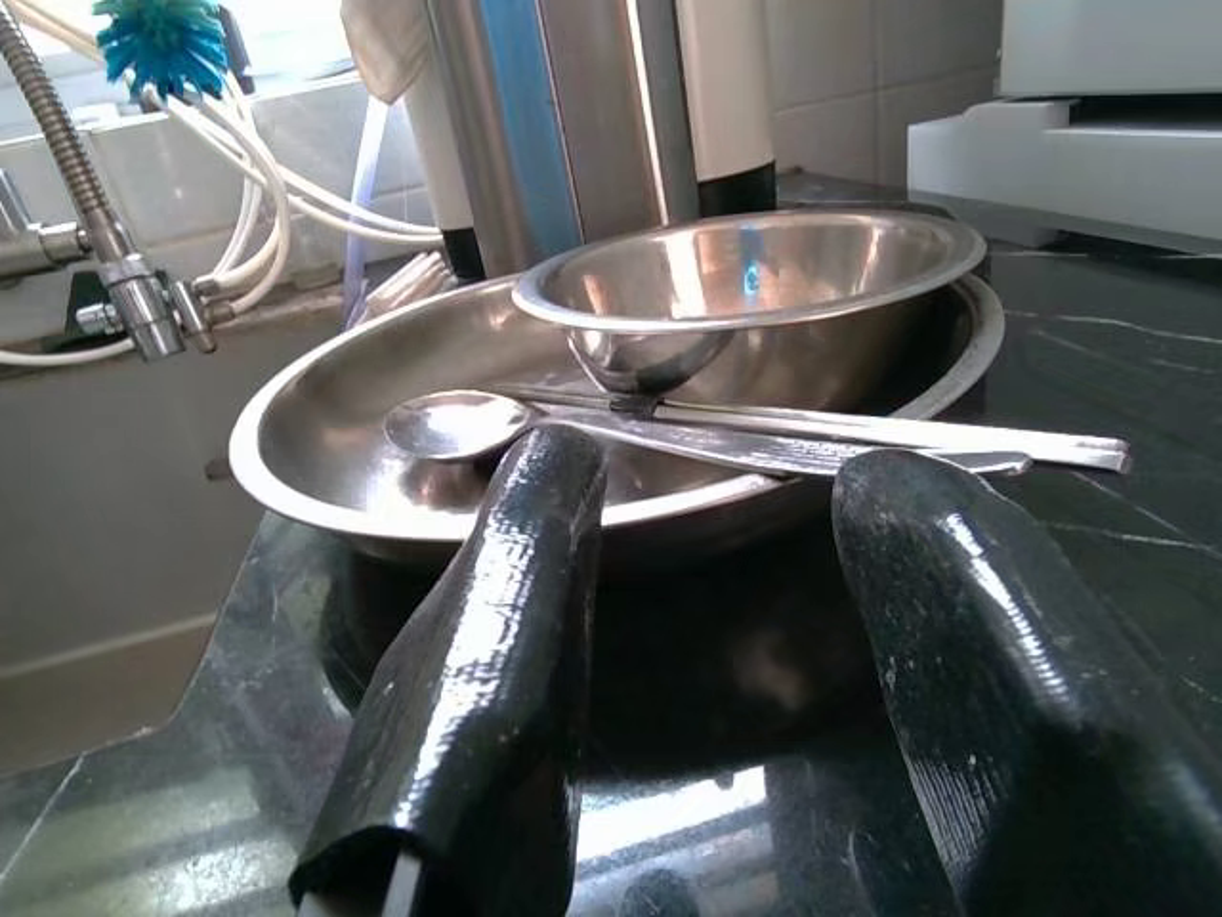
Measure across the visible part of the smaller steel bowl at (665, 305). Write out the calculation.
Real size ~ 10.2 cm
Endpoints: (520, 305), (911, 305)
Apparent size = 911 - 520 = 391 px
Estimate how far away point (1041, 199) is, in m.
0.444
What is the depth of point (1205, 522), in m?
0.153
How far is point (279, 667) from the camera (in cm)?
16.0
